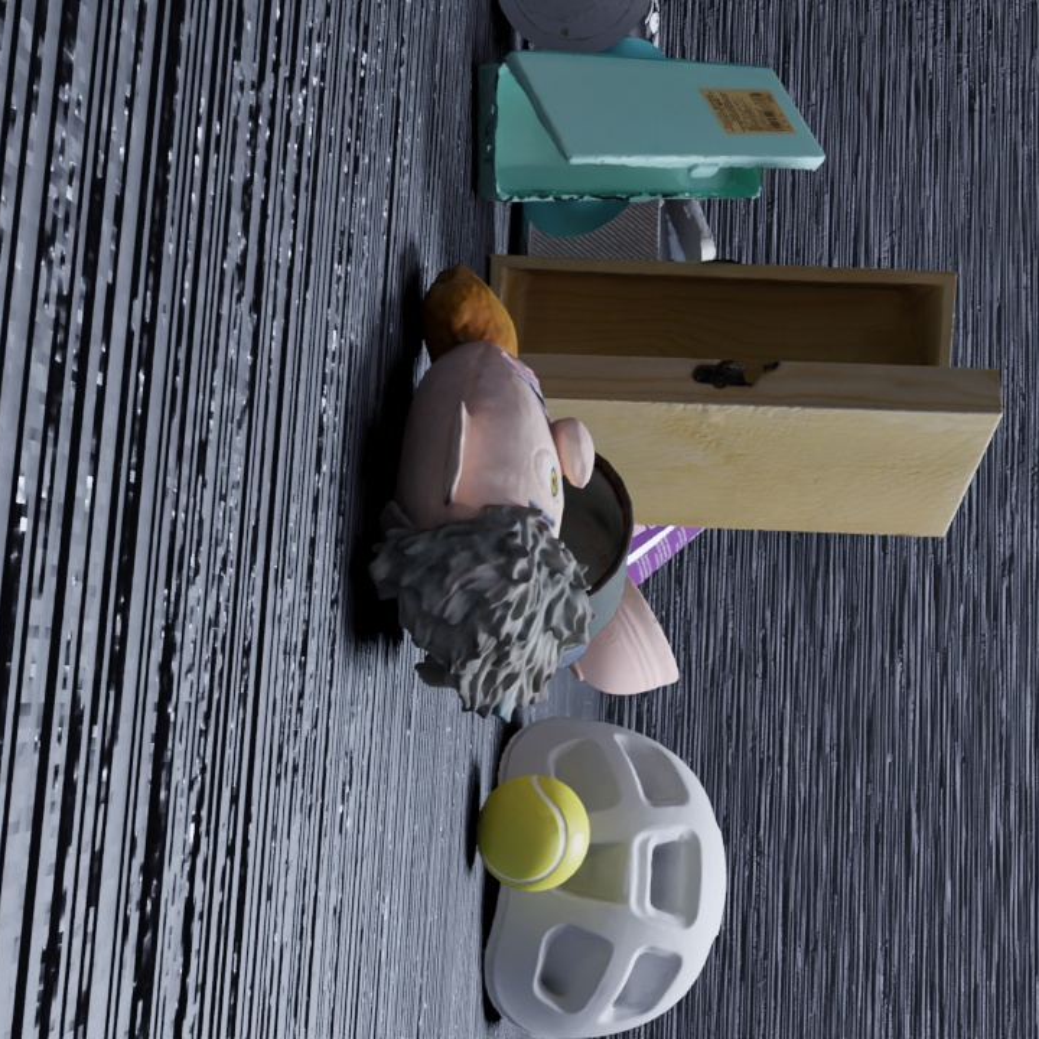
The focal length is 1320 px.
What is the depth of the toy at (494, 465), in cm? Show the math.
Edge pixels: (486, 283), (477, 715)
Physical size ≈ 15.8 cm
Size in pixels = √((486 − 477)² + (715 − 283)²) = 432 px
Depth = focal length × physical size / size in pixels = 1320 × 15.8 / 432 = 48.3 cm
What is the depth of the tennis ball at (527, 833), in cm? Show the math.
Edge pixels: (534, 774), (534, 891)
Physical size ≈ 6.7 cm
Size in pixels = 891 − 774 = 117 px
Depth = focal length × physical size / size in pixels = 1320 × 6.7 / 117 = 75.6 cm
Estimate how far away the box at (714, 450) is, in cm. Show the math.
Edge pixels: (523, 357), (999, 373)
Physical size ≈ 24.7 cm
Size in pixels = √((999 − 523)² + (373 − 357)²) = 476 px
Depth = focal length × physical size / size in pixels = 1320 × 24.7 / 476 = 68.5 cm
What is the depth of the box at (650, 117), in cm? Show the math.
Edge pixels: (477, 130), (812, 132)
Physical size ≈ 16.9 cm
Size in pixels = √((812 − 477)² + (132 − 130)²) = 335 px
Depth = focal length × physical size / size in pixels = 1320 × 16.9 / 335 = 66.6 cm
